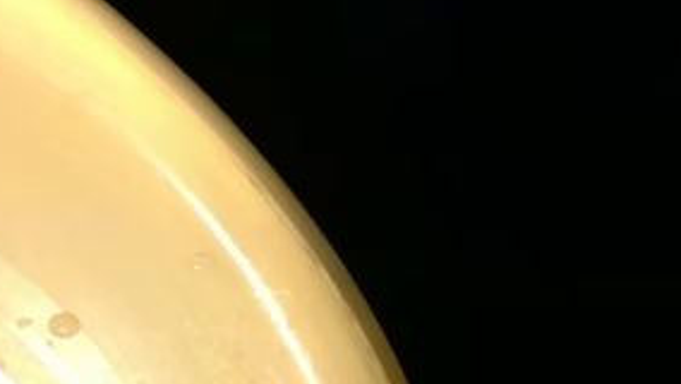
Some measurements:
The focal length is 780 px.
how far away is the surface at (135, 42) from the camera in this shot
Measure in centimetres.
Roughly 8.6 centimetres
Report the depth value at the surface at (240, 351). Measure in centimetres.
Roughly 9.8 centimetres
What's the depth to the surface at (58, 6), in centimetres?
Roughly 8.8 centimetres
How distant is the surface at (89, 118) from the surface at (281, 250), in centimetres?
Roughly 2.7 centimetres
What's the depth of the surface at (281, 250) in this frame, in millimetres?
Roughly 91 millimetres
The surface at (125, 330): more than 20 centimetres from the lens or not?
No
